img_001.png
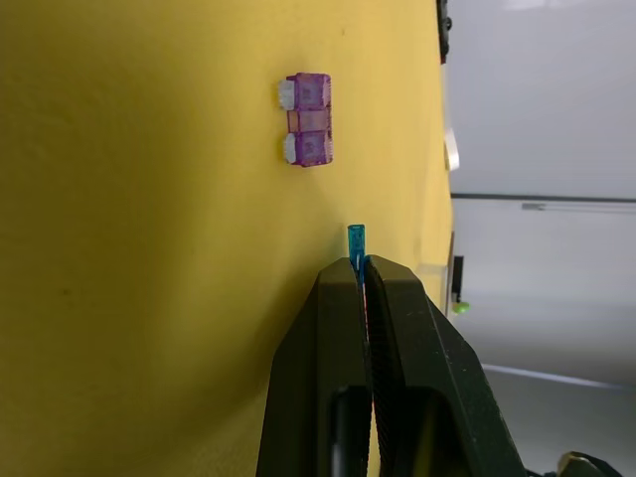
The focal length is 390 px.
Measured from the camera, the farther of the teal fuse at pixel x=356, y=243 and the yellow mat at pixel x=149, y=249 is the teal fuse.
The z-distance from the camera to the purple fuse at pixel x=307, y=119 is 8.5 cm.
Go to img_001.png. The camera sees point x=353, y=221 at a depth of 12.9 cm.
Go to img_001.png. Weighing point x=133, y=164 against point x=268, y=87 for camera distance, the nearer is point x=133, y=164.
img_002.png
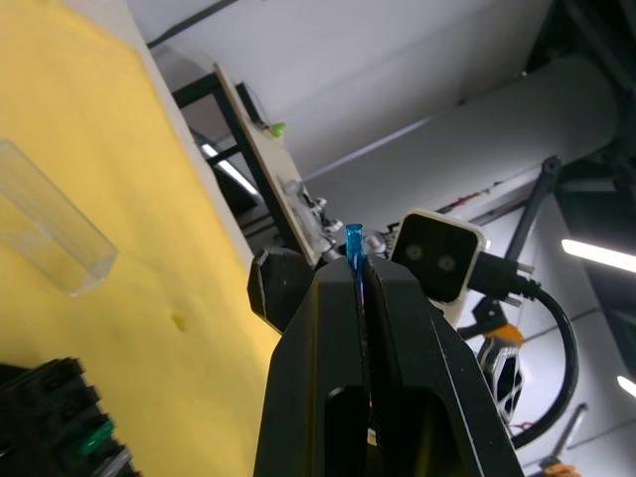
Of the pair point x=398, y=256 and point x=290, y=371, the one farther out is point x=398, y=256.
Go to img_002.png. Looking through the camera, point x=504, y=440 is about 5.5 cm away.
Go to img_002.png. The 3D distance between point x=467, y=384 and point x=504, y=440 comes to 0.9 cm.
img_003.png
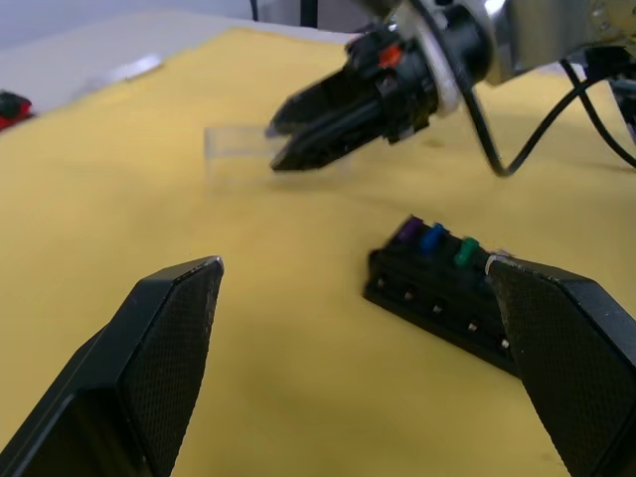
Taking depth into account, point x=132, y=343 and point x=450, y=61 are 21.1 cm apart.
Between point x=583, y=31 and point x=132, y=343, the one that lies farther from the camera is point x=583, y=31.
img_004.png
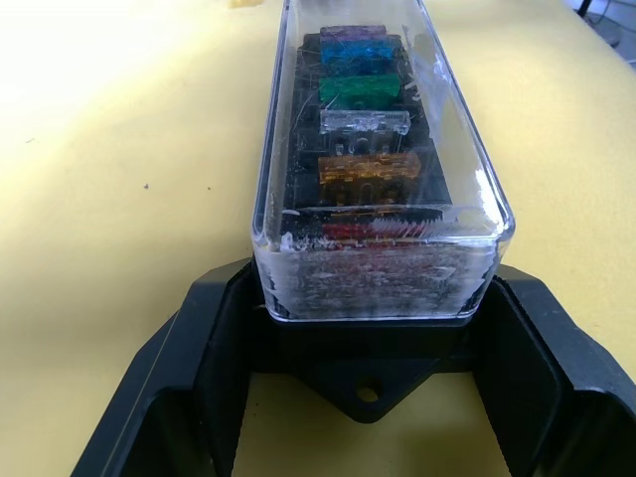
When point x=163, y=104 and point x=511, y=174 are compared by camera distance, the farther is point x=163, y=104.
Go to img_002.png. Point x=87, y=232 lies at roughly 26.0 cm from the camera.
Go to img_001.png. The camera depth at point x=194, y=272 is 6.0 cm.
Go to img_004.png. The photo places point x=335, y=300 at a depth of 6.8 cm.
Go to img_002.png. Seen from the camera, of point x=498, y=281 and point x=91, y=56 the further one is point x=91, y=56.
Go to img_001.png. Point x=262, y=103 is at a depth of 7.5 cm.
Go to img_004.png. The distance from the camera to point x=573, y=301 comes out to 9.6 cm.
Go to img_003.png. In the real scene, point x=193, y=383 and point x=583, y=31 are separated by 26.5 cm, point to point.
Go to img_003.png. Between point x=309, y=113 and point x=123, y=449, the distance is 24.1 cm.
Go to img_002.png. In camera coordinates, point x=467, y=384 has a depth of 6.1 cm.
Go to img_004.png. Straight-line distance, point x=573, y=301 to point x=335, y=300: 6.7 cm.
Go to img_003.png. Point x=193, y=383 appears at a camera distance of 8.0 cm.
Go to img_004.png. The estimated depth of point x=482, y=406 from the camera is 8.3 cm.
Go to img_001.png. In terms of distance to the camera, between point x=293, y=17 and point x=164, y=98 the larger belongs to point x=293, y=17.
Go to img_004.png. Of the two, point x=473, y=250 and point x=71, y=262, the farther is point x=71, y=262.
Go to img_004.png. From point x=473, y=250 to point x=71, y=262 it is 10.8 cm.
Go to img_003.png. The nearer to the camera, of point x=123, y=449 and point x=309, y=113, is point x=123, y=449.
